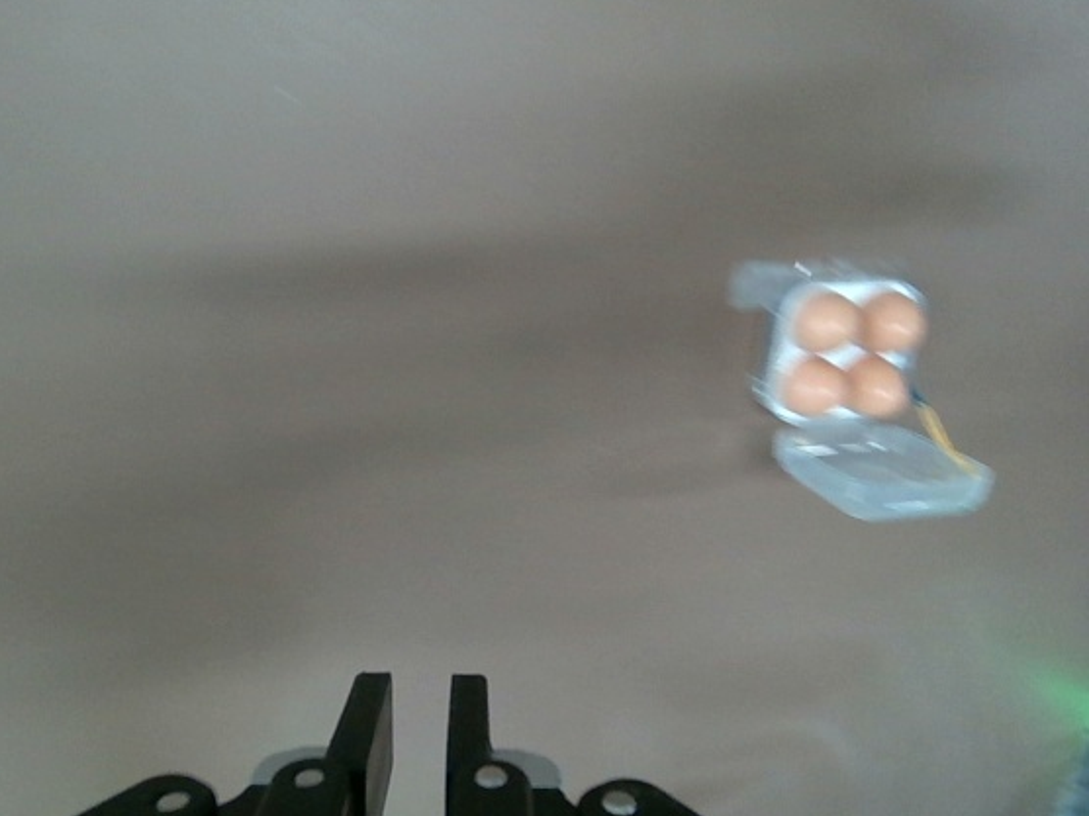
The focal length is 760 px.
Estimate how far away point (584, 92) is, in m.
0.451
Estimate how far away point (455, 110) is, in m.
0.441
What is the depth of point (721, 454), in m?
0.579
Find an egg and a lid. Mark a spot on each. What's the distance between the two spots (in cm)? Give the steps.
Egg: at (878, 384), depth: about 51.3 cm
Lid: at (878, 472), depth: about 50.6 cm
Offset across the image: about 6.0 cm
Depth offset = 51.3 - 50.6 = 0.7 cm
Straight-line distance = sqrt(offset across the image^2 + depth offset^2) = sqrt(6.0^2 + 0.7^2) = 6.0 cm
